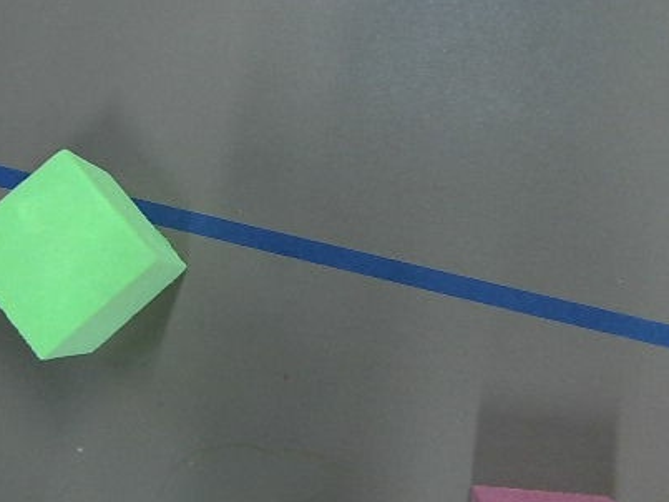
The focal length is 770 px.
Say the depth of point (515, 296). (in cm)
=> The depth is 35.1 cm.
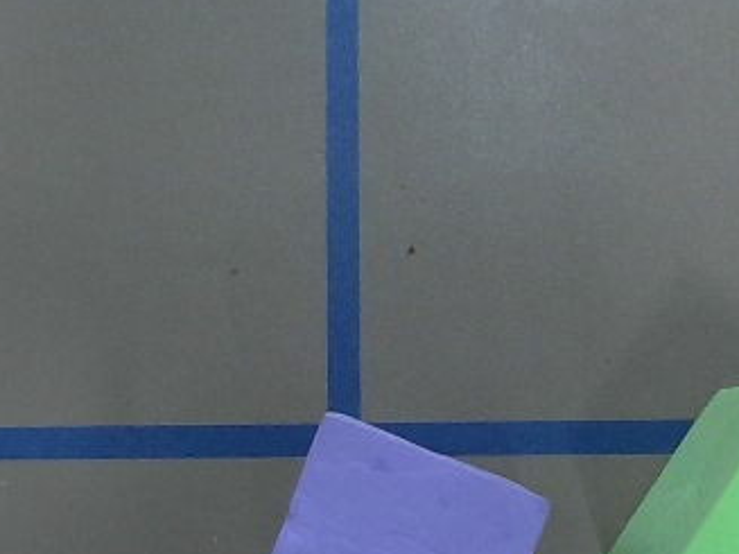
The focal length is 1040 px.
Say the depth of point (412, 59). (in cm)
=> The depth is 32.9 cm.
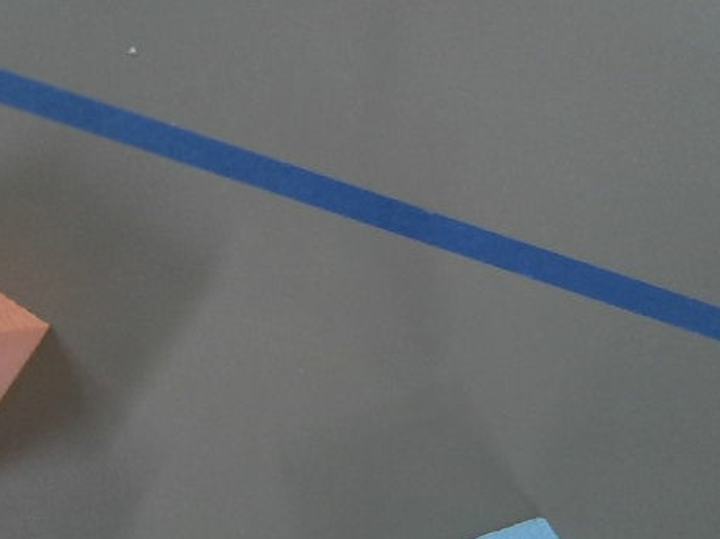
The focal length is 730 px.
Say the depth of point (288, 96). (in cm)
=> The depth is 22.7 cm.
